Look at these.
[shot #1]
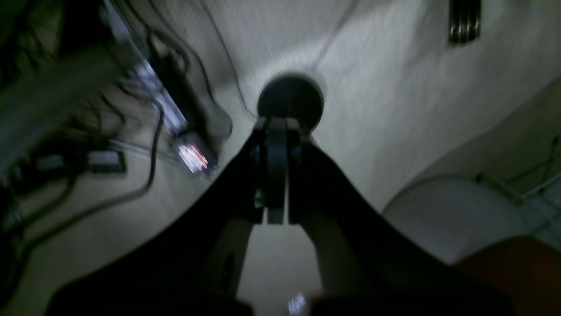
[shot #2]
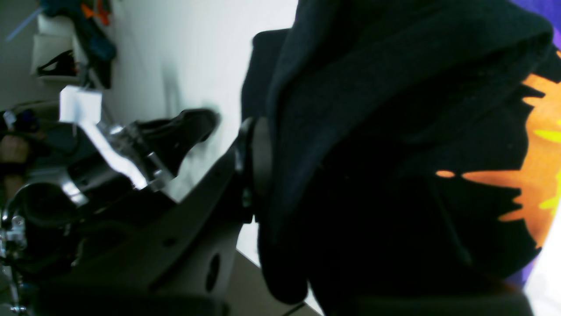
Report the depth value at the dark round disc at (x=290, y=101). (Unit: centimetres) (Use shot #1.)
76.0
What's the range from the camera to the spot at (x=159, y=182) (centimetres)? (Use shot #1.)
83.3
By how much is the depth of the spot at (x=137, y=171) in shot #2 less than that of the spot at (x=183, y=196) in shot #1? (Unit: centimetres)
53.0
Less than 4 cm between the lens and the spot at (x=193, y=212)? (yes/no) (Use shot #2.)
No.
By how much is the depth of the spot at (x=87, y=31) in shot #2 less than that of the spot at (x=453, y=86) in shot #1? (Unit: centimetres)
23.9
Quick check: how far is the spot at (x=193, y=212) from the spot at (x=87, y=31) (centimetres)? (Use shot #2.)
83.6
